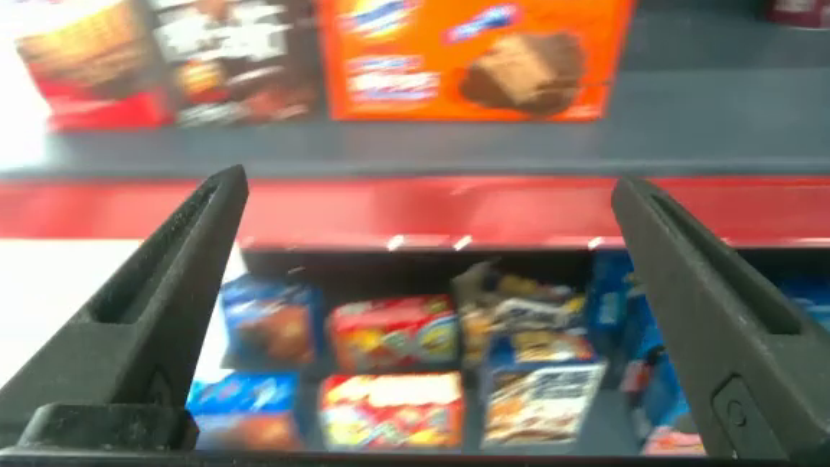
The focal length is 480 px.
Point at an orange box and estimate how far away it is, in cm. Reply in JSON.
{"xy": [473, 33], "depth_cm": 27.6}
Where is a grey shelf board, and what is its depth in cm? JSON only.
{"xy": [701, 121], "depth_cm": 30.7}
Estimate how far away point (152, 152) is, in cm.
30.1
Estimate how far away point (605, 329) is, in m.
0.575
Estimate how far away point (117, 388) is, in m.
0.069
